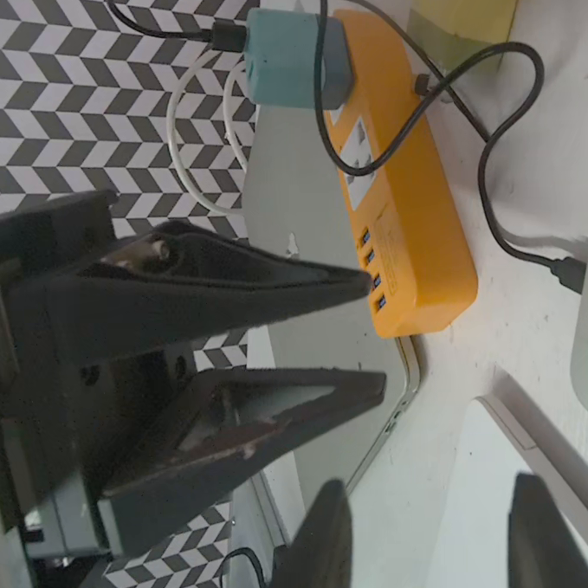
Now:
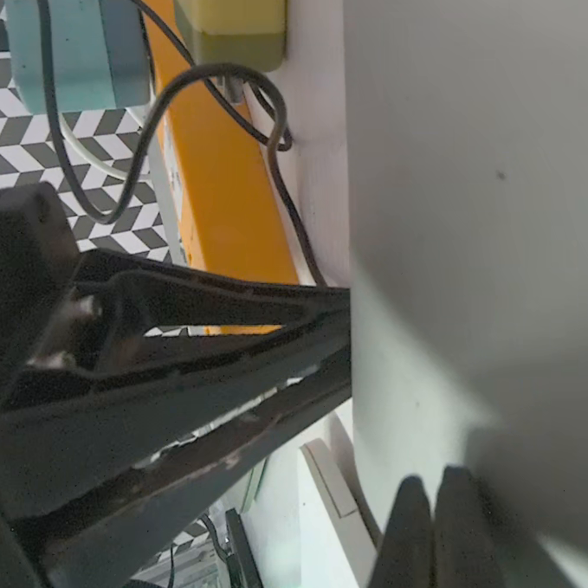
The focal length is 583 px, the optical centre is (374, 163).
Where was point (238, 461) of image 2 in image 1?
moved
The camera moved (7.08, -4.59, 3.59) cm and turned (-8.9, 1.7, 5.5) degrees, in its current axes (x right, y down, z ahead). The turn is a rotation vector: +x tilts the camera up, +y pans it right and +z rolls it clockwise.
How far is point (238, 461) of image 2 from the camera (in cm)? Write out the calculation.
Same point in image 1: it moved, so can't triangulate
Estimated depth: about 14.2 cm
